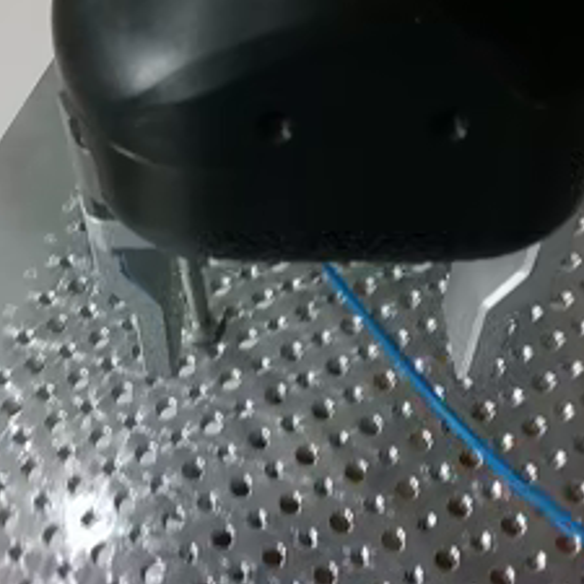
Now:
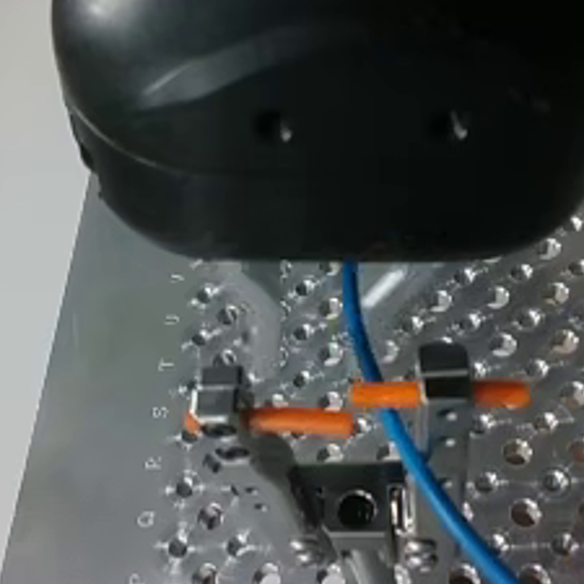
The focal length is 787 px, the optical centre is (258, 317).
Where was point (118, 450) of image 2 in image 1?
[66, 156]
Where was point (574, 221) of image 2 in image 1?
hidden
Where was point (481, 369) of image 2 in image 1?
hidden
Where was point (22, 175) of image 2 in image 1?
out of view
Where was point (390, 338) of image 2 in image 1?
hidden
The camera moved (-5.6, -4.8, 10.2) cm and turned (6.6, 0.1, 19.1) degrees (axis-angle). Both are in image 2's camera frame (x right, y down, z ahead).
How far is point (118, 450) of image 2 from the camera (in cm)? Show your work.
Match in image 1: (66, 156)
Lens distortion: small
With the camera's turn undone = (66, 156) rotated by (-6.6, -0.1, -19.1) degrees = (40, 318)
Disparity in y = 318 − 450 = -132 px
Pixels from centre = 318 − 317 = 1 px
Depth = (focal length × move down − pixels from centre × move ahead) / disparity = (787 × (-4.8) − 1 × 10.2) / (-132) = (-3777.6 − 10.2) / (-132) = -3787.8 / (-132) = 28.7 cm
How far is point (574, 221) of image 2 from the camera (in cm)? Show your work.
Match in image 1: hidden, so can't triangulate
Estimated depth ≈ 29.0 cm
